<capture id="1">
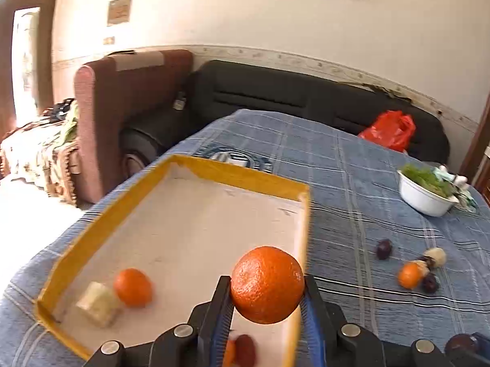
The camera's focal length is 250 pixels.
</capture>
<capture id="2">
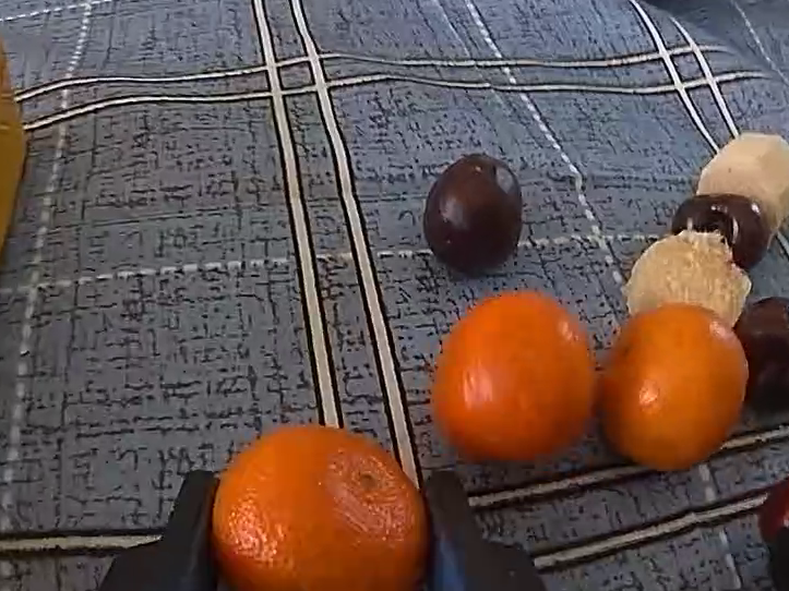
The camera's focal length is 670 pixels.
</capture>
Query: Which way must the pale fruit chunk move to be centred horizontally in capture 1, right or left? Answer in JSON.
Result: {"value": "right"}
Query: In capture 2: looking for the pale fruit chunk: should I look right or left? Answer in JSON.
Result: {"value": "right"}
